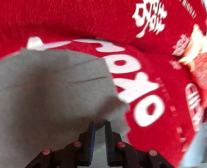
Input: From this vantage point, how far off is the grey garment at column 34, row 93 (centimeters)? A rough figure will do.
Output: 12 cm
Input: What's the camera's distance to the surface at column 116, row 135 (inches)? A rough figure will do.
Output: 3 in
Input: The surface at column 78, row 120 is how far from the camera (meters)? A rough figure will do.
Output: 0.13 m
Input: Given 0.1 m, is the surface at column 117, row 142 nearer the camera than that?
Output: yep
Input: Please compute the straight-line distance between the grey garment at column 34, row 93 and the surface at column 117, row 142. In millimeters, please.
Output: 127 mm
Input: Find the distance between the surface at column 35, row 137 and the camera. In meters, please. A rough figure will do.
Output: 0.09 m
